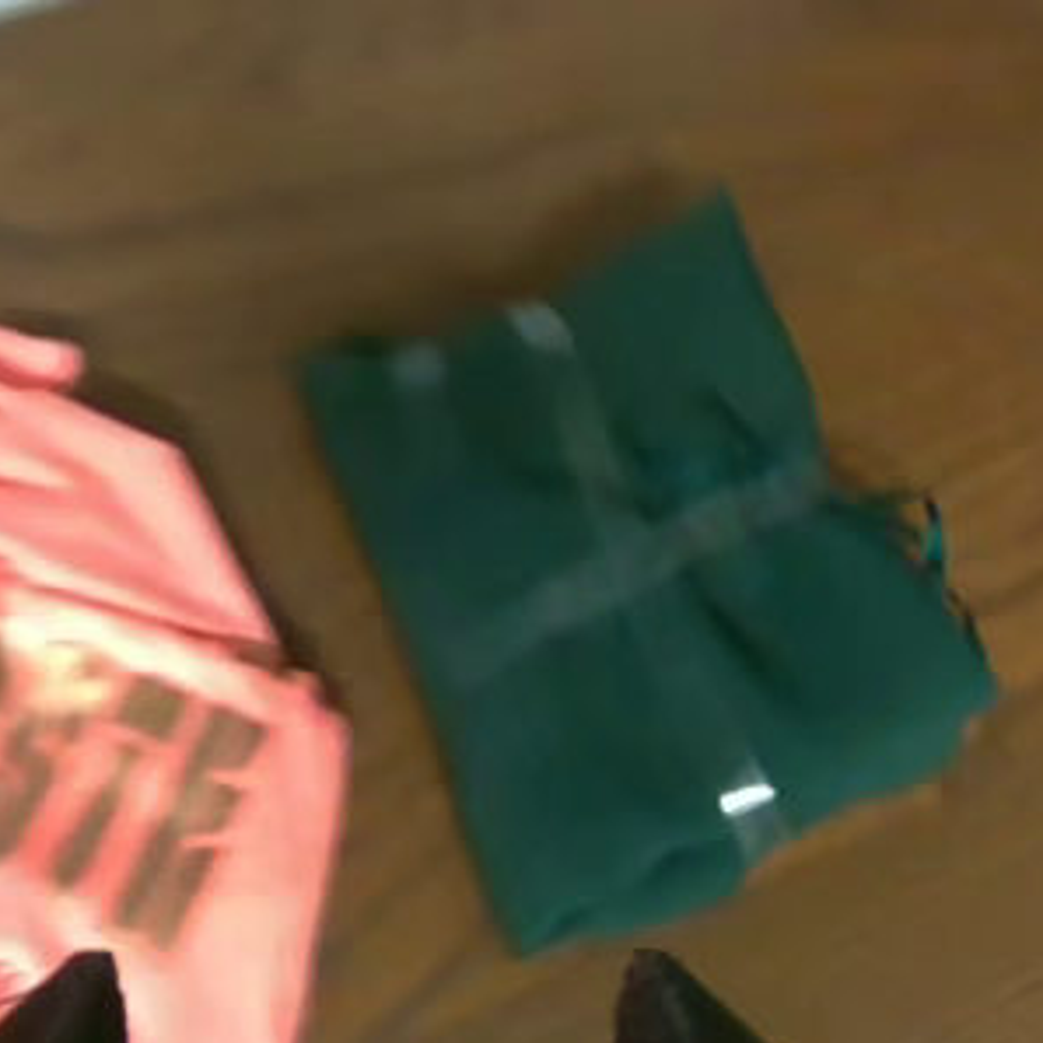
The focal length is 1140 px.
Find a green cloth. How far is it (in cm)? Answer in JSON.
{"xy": [687, 635], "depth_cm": 29.8}
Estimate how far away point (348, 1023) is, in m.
0.305
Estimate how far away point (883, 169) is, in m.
0.382
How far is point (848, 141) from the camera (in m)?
0.384
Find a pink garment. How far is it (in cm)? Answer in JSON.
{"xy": [26, 754], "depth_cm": 27.9}
